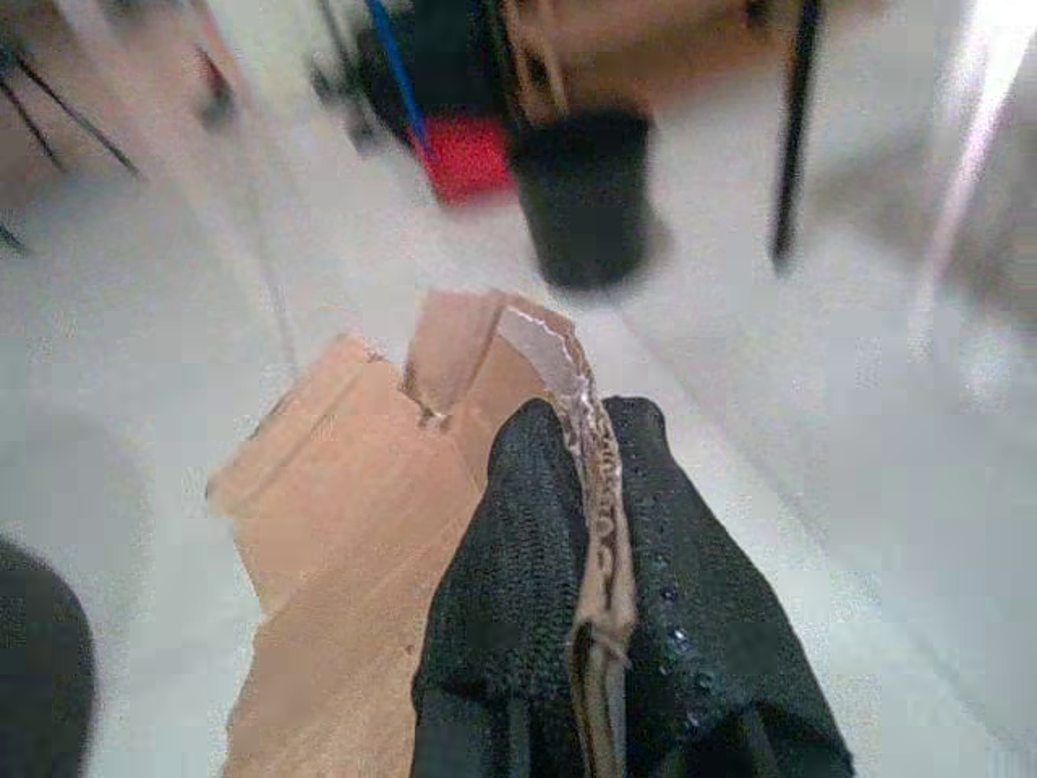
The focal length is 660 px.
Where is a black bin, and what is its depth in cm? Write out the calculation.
Location: (580, 185)
Opposite edges: (527, 218), (645, 184)
Size in the image = √((645 - 527)² + (218 - 184)²) = 123 px
True size ≈ 19.5 cm
Depth = focal length × true size / size in the image = 660 × 19.5 / 123 = 104.6 cm
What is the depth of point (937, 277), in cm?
100.5
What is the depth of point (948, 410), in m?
0.88
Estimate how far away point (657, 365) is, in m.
1.01
